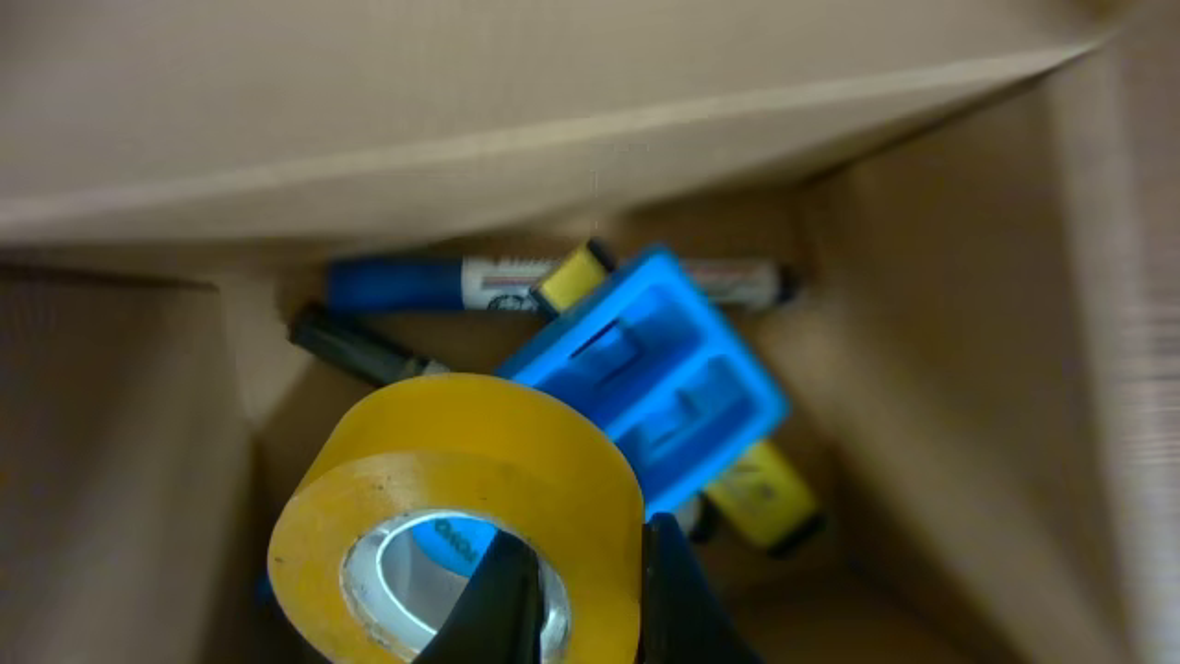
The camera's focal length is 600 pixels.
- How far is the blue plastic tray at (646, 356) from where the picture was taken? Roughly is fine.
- It's about 147 mm away.
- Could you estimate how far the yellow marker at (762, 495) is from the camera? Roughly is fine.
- The camera is 180 mm from the yellow marker at (762, 495).
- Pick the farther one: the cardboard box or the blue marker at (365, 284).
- The blue marker, by depth.
